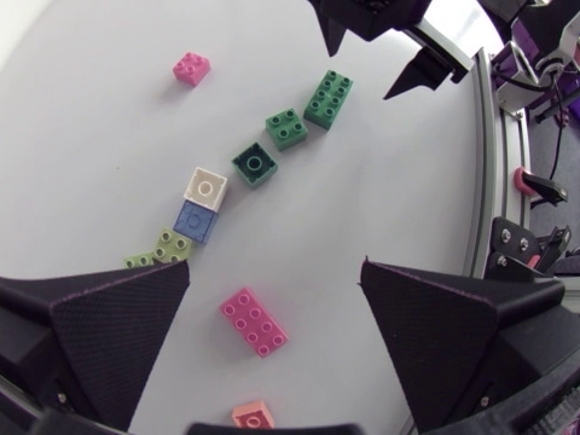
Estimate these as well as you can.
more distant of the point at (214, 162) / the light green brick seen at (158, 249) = The point at (214, 162)
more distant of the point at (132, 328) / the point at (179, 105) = The point at (179, 105)
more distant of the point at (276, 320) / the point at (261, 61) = The point at (261, 61)
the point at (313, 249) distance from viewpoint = 26.0 centimetres
